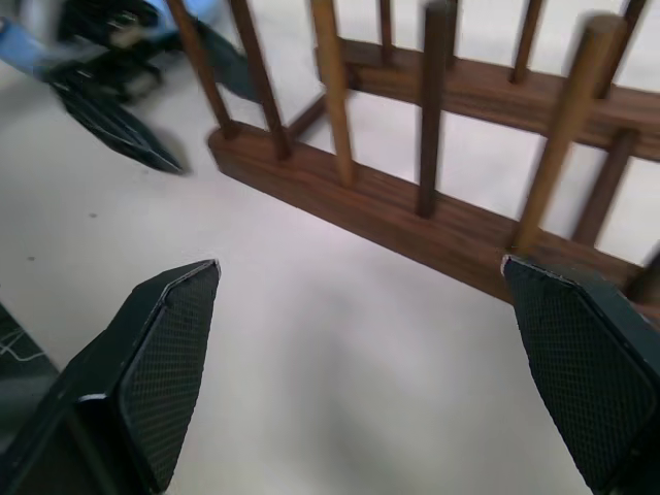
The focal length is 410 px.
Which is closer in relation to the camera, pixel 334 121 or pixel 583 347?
pixel 583 347

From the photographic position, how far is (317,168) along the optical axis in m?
0.197

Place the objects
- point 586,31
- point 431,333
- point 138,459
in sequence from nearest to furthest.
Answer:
point 138,459
point 586,31
point 431,333

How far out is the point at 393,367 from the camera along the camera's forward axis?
0.151 metres

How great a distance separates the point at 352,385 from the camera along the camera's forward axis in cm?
15.0

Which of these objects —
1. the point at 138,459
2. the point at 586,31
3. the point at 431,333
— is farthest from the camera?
the point at 431,333

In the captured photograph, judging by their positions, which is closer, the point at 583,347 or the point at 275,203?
the point at 583,347

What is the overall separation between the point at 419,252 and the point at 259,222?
0.272 feet

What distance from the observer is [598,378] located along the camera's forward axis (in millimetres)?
66

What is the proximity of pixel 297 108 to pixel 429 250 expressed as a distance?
0.143 metres

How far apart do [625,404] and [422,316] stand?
0.100 meters

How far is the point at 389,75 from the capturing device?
0.244m

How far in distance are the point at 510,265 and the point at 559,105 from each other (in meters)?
0.049

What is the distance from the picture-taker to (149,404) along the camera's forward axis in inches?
2.47

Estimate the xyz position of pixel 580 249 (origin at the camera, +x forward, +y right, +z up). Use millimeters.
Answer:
(148, 94, 0)

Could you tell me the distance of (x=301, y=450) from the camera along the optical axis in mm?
140

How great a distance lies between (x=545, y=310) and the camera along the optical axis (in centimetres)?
8.2

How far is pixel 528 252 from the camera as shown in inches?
5.95

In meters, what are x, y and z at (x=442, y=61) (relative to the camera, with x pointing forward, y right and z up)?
(0.121, 0.035, 0.056)

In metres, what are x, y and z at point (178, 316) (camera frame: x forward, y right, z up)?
(0.076, -0.027, -0.013)

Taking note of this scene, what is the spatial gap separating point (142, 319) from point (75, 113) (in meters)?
0.225

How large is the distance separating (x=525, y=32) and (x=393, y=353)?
16.6cm

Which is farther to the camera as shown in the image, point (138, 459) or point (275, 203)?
point (275, 203)
